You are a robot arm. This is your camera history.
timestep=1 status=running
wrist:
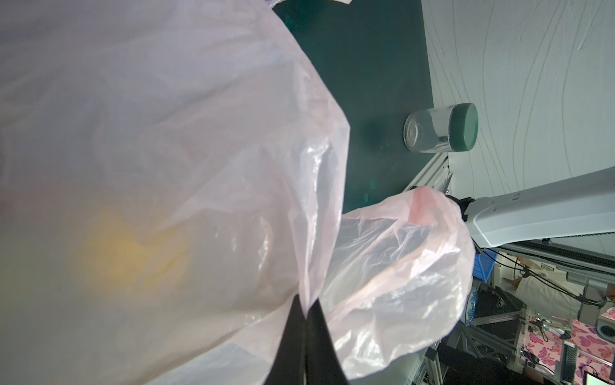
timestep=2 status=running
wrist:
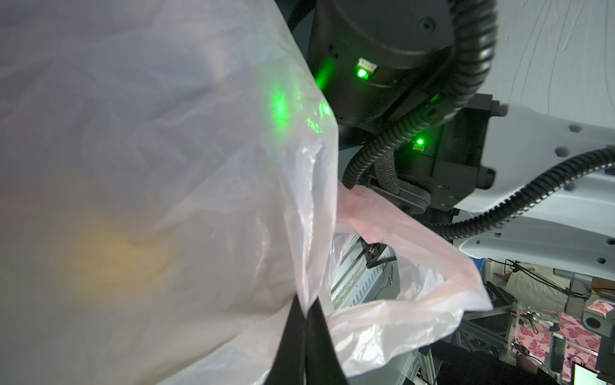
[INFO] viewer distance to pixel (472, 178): 0.12 metres
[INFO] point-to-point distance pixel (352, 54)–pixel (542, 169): 0.12 metres
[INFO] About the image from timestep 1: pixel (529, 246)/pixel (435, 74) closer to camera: pixel (529, 246)
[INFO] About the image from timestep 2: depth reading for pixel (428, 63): 0.08 metres
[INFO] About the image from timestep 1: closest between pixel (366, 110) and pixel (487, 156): pixel (366, 110)
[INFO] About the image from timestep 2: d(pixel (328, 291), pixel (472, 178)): 0.10 metres
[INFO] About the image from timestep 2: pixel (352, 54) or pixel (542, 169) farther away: pixel (542, 169)
